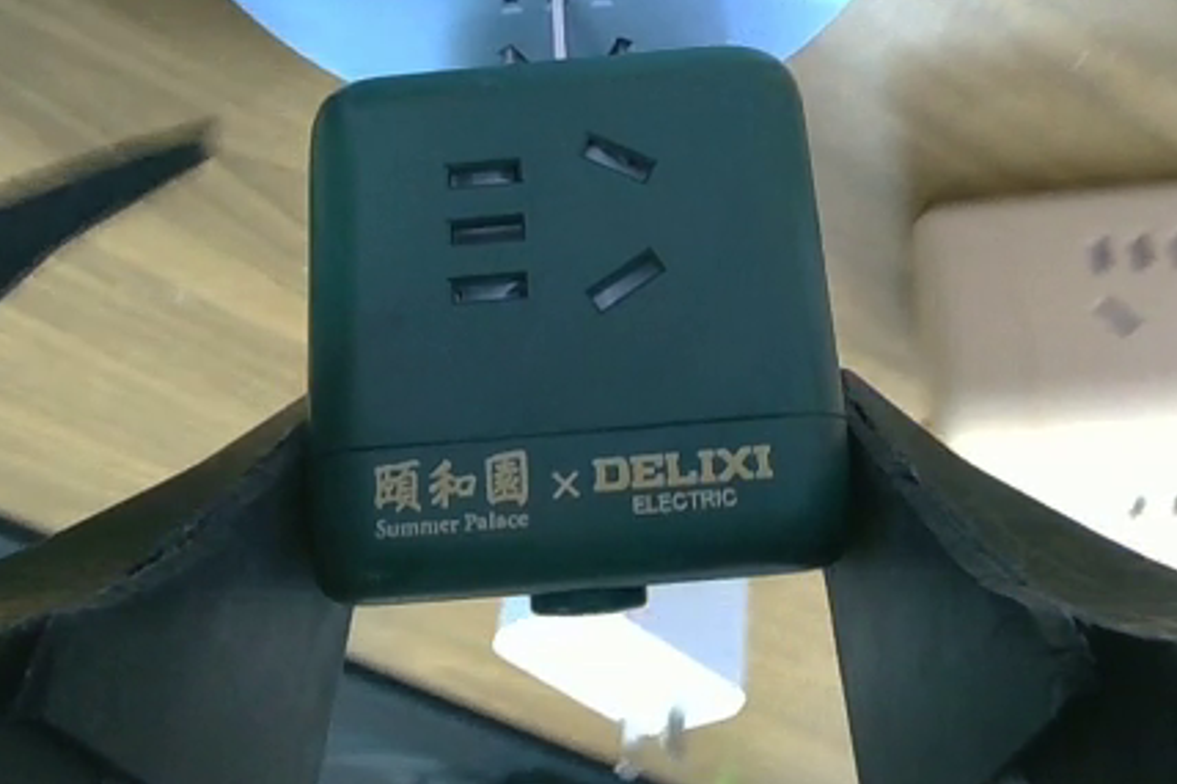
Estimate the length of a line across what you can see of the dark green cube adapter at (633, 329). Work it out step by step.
Real size: about 5.4 cm
Opposite edges: (311, 356), (829, 313)
Apparent size = sqrt((829 - 311)^2 + (356 - 313)^2) = 520 px
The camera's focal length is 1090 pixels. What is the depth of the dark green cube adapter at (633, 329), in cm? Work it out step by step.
Distance from the camera = focal length * real size / apparent size = 1090 * 5.4 / 520 = 11.3 cm
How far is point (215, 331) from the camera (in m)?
0.25
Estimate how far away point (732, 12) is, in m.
0.15
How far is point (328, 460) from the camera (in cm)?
11.0
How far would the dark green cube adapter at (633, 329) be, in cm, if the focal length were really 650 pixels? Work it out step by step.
Distance from the camera = focal length * real size / apparent size = 650 * 5.4 / 520 = 6.8 cm
